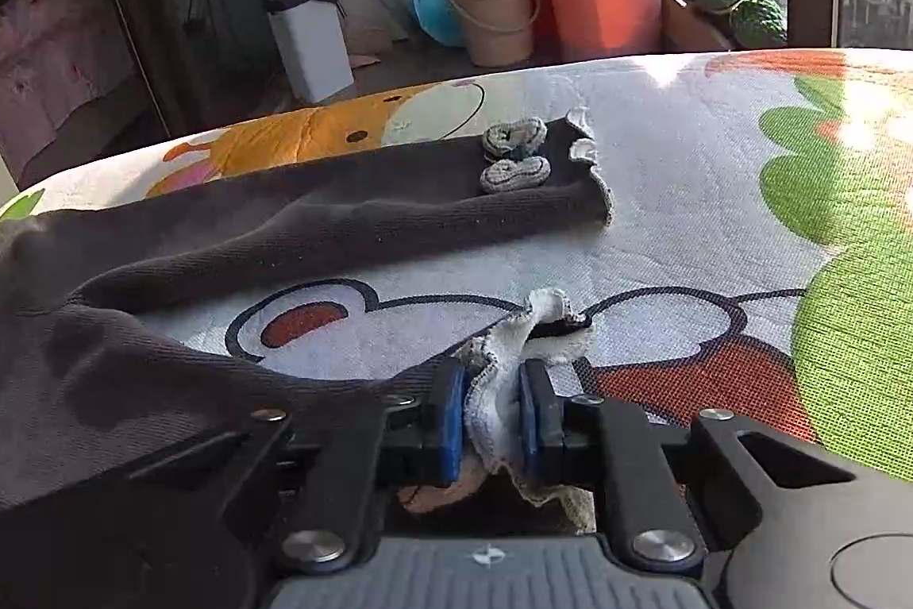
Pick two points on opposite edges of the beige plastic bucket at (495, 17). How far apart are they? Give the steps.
Physical span ≈ 23.5 cm
Edges: (460, 26), (534, 16)
Span in the image = √((534 - 460)² + (26 - 16)²) = 75 px
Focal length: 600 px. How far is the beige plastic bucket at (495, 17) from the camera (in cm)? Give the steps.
Depth = focal length · physical span / span in the image = 600 · 23.5 / 75 = 188.0 cm
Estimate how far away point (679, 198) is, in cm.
26.3
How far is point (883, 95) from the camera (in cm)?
29.7
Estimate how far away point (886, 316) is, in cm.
18.6
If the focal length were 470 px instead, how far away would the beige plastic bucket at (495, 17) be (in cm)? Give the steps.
Depth = focal length · physical span / span in the image = 470 · 23.5 / 75 = 147.3 cm
